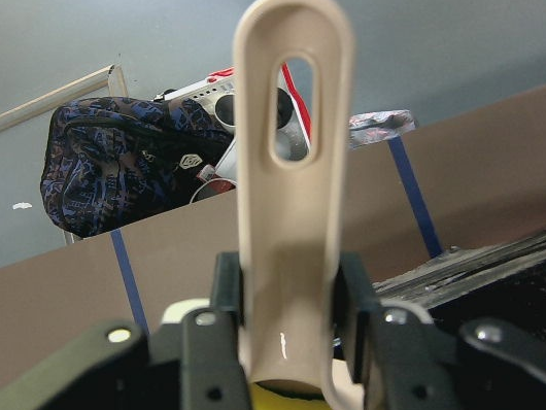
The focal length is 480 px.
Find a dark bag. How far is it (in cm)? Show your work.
Location: (126, 159)
Edges: (45, 165), (201, 169)
Size in pixels = √((201 − 45)² + (169 − 165)²) = 156 px
True size ≈ 35.4 cm
Distance from the camera = focal length × true size ÷ size in pixels = 480 × 35.4 ÷ 156 = 108.9 cm
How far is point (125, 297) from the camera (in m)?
0.387
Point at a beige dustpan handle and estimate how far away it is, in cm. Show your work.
Location: (288, 200)
Edges: (239, 182), (341, 189)
Size in pixels = √((341 − 239)² + (189 − 182)²) = 102 px
True size ≈ 3.0 cm
Distance from the camera = focal length × true size ÷ size in pixels = 480 × 3.0 ÷ 102 = 14.1 cm
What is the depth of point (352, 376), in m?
0.122
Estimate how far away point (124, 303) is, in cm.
38.7
